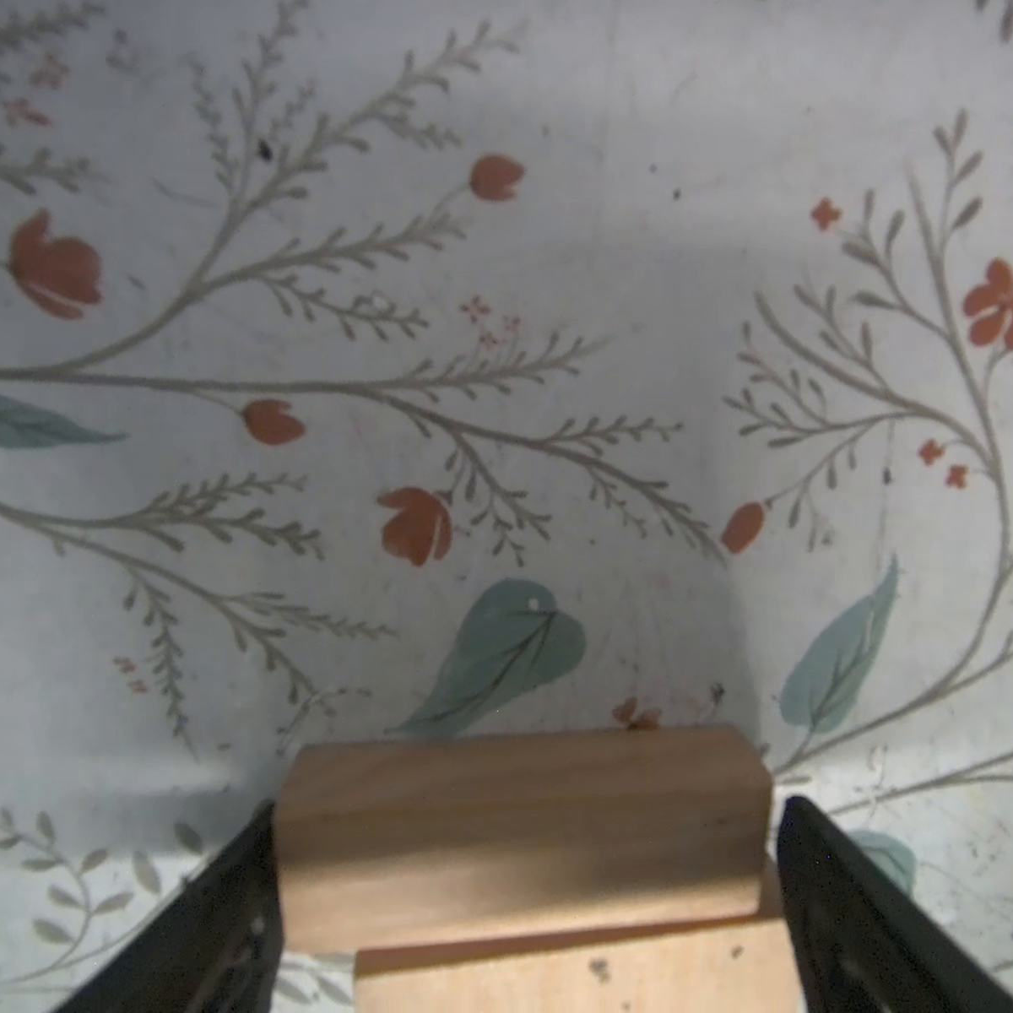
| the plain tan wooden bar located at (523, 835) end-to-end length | 7.4 cm |
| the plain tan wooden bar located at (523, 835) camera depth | 8.5 cm |
